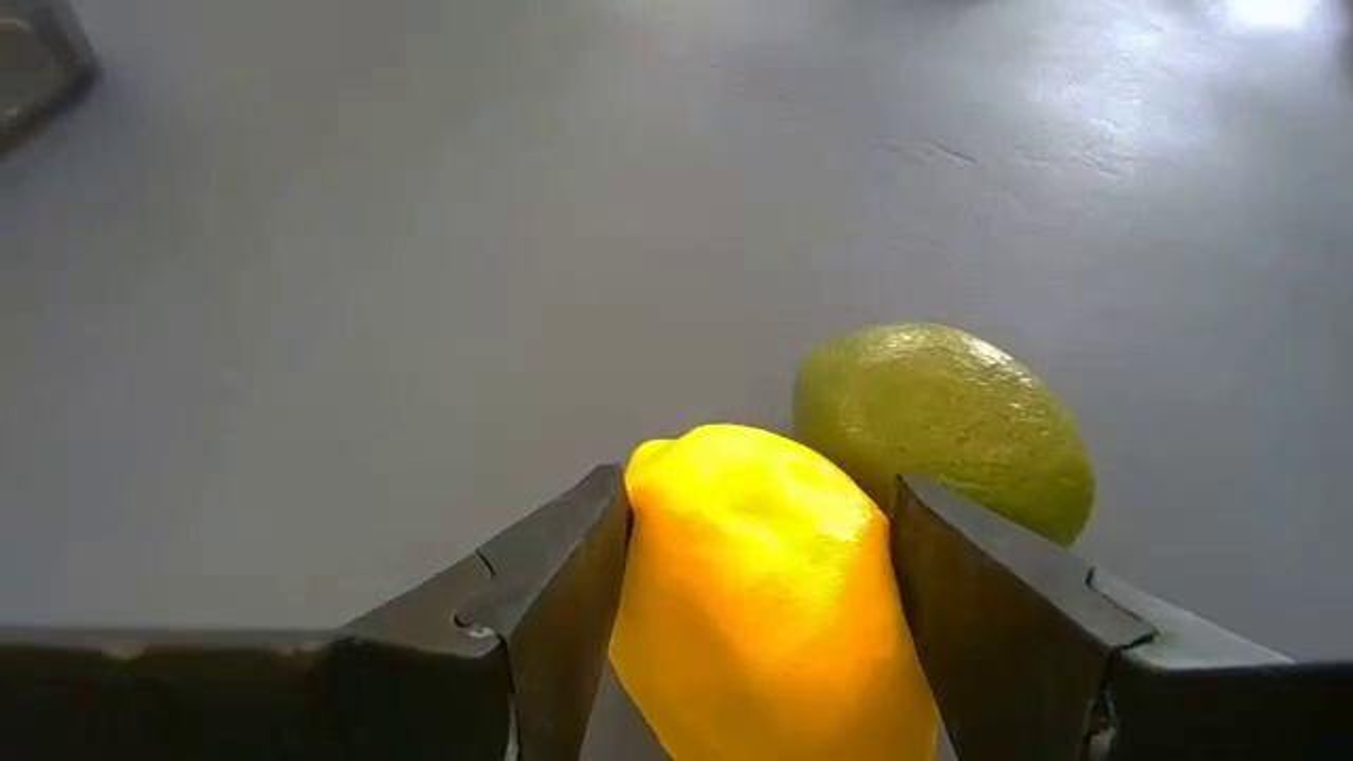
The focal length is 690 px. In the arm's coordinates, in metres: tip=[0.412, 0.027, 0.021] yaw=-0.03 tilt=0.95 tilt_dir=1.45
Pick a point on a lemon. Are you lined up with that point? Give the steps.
Lemon: pixel (918, 402)
Where the gripper would land if it went straight down: (745, 507)
Offset right in the image ≈ 0.030 m
Offset up in the image ≈ 0.019 m
Image right, in the arm's axes = (cos(yaw), sin(yaw)) = (cos(-0.03), sin(-0.03)) = (1.000, -0.030)
Image up, in the arm's axes = (-sin(yaw), cos(yaw)) = (0.030, 1.000)
Move = offset right · image right + offset up · image up = 0.030 · (1.000, -0.030) + 0.019 · (0.030, 1.000) = (0.031, 0.018) m
Goal = tip + move = (0.412, 0.027) + (0.031, 0.018) = (0.443, 0.045) m
Length of the move = √(0.031² + 0.018²) = 0.036 m
Lined up (within 0.02 m)? 0.036 ≥ 0.02, so no
